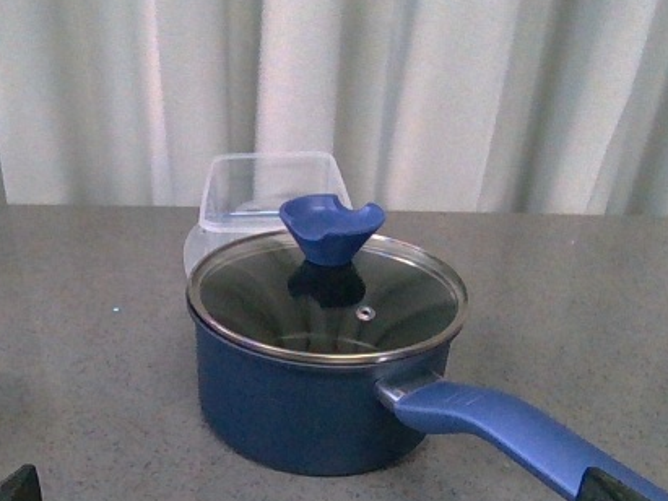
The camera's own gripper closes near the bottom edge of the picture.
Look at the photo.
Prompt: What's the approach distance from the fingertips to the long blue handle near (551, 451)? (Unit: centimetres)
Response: 11.9 cm forward.

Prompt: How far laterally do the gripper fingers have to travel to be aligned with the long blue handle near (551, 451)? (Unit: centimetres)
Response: I'd say 11.1 cm to the right.

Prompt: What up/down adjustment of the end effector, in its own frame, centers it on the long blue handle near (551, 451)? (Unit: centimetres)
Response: Move 9.3 cm down.

